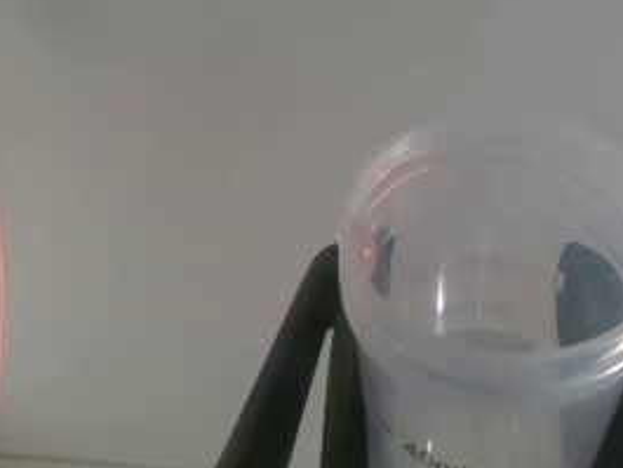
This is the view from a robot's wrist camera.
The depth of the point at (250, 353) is 13.3 inches.
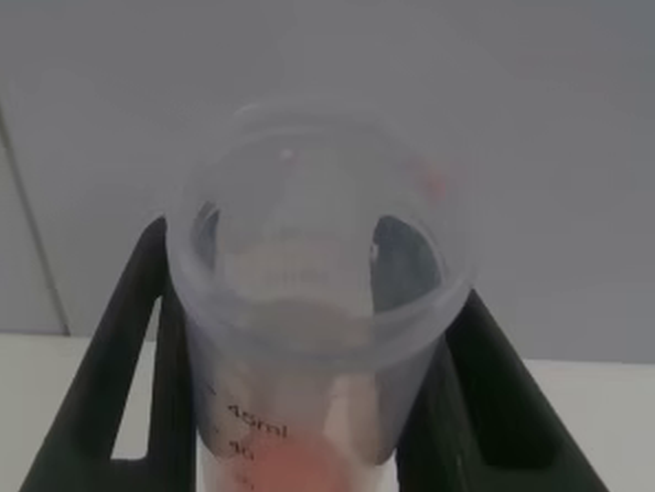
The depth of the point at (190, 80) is 12.5 inches.
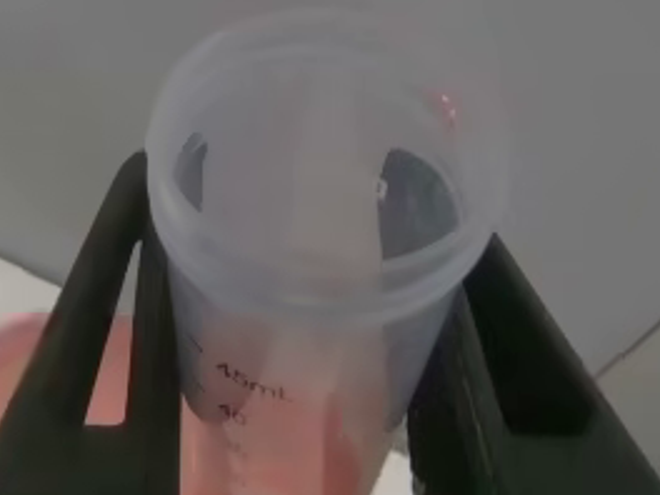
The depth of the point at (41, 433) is 2.9 inches.
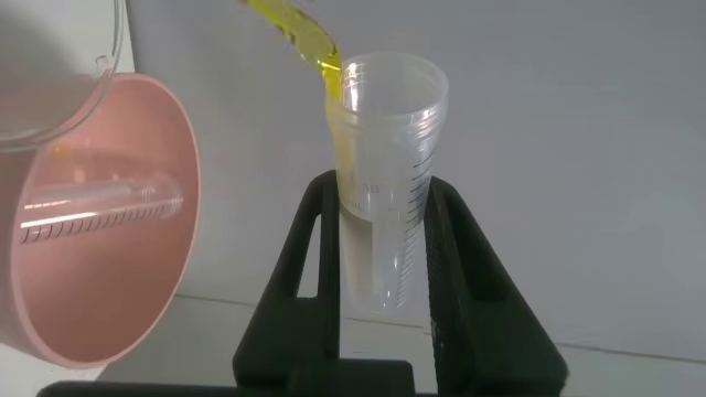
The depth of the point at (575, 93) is 11.1 inches.
